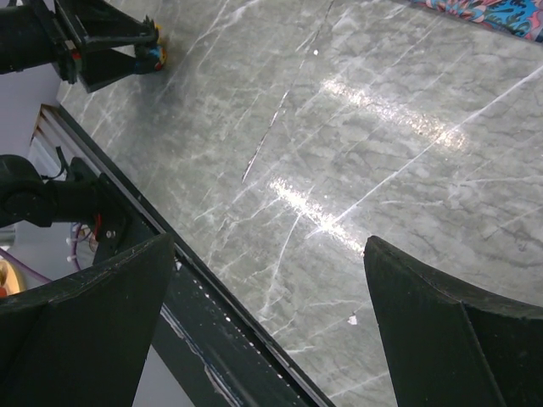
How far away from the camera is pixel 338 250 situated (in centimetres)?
29.1

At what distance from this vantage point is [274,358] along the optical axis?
0.328 metres

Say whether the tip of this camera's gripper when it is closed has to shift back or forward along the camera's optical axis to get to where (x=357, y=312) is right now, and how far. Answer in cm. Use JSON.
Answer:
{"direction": "forward", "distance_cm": 12.9}

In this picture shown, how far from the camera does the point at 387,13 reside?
27.5 cm

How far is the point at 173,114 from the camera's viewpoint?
42.9cm

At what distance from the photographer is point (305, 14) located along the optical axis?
1.051 feet

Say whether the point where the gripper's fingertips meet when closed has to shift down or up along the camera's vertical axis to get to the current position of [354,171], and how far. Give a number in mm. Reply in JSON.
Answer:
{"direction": "up", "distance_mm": 44}

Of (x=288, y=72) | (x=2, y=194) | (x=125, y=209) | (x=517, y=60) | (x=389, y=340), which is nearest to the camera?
(x=389, y=340)

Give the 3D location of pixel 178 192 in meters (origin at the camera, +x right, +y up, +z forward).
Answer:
(-0.124, 0.011, 0.417)

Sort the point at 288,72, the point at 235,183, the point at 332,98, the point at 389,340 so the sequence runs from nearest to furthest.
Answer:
1. the point at 389,340
2. the point at 332,98
3. the point at 288,72
4. the point at 235,183

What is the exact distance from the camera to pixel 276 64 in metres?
0.338

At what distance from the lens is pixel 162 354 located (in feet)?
1.348

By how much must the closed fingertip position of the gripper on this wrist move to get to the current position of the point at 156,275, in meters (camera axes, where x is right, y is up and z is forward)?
(-0.042, -0.011, -0.019)

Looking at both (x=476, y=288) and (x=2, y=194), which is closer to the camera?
(x=476, y=288)

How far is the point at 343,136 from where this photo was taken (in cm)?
29.3

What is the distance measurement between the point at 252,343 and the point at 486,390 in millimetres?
302

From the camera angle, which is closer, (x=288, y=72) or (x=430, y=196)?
(x=430, y=196)

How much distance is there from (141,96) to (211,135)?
0.536 ft

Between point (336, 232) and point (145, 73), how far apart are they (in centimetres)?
34.6

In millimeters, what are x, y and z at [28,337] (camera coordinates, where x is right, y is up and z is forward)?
(-49, -27, 65)

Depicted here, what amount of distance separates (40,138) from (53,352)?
2.444 ft

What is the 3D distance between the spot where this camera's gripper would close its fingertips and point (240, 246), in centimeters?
21.1

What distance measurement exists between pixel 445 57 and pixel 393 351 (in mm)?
227

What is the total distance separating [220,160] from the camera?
0.377 metres

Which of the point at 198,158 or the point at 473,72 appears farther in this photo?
the point at 198,158

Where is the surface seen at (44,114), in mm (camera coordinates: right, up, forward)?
(-465, 175, 657)

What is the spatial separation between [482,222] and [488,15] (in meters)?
0.143
